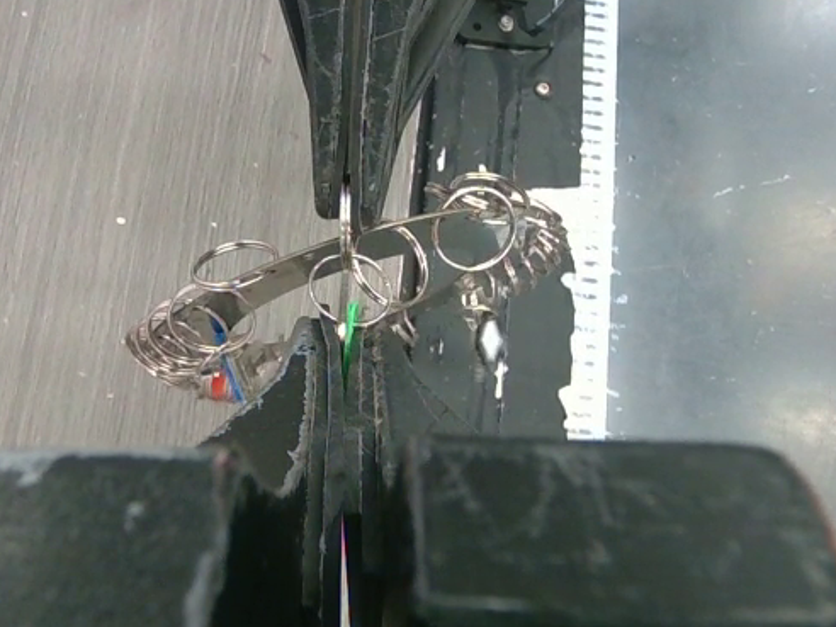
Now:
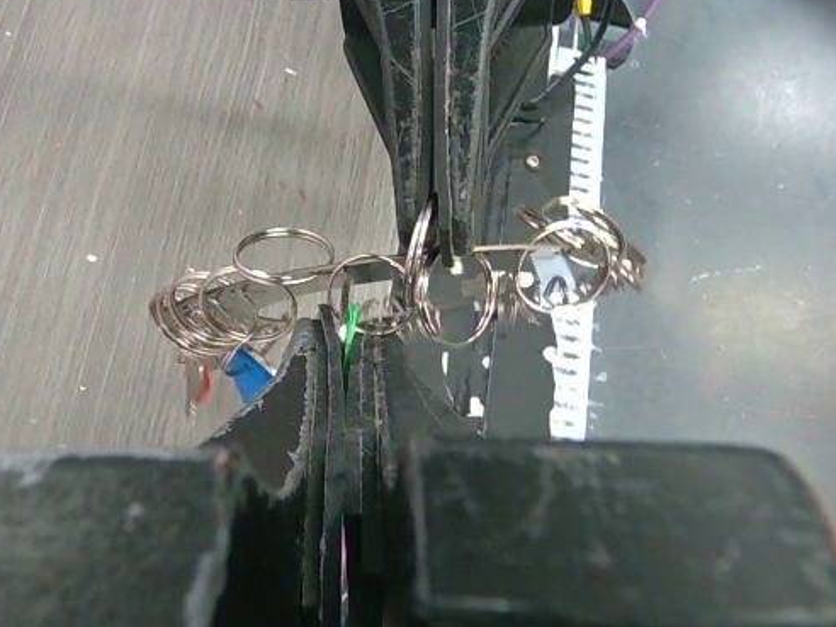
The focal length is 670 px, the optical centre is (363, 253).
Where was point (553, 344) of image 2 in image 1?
[571, 270]
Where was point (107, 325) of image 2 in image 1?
[141, 281]
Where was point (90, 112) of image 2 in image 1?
[107, 82]
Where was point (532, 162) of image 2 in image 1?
[542, 89]
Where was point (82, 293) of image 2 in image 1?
[115, 253]
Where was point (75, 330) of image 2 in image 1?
[112, 288]
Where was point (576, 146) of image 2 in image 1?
[588, 69]
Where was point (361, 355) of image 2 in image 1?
on the gripper
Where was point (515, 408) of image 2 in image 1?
[535, 334]
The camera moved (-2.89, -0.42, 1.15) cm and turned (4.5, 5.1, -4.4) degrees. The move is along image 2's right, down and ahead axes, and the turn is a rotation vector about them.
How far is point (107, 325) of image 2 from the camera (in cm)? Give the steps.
Same point in image 1: (141, 281)
Lens distortion: small
Without the rotation = (141, 281) rotated by (-4.5, -5.1, 4.4) degrees = (68, 316)
Disparity in x = 68 − 107 = -39 px
Pixels from centre = 68 − 363 = -295 px
Depth = (focal length × move right − pixels from centre × move ahead) / disparity = (670 × (-2.89) − (-295) × 1.15) / (-39) = (-1936.3 − (-339.25)) / (-39) = -1597.05 / (-39) = 40.9 cm
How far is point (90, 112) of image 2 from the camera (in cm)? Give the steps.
Same point in image 1: (107, 82)
Lens distortion: small
Without the rotation = (107, 82) rotated by (-4.5, -5.1, 4.4) degrees = (54, 110)
Disparity in x = 54 − 90 = -36 px
Pixels from centre = 54 − 363 = -309 px
Depth = (focal length × move right − pixels from centre × move ahead) / disparity = (670 × (-2.89) − (-309) × 1.15) / (-36) = (-1936.3 − (-355.35)) / (-36) = -1580.95 / (-36) = 43.9 cm
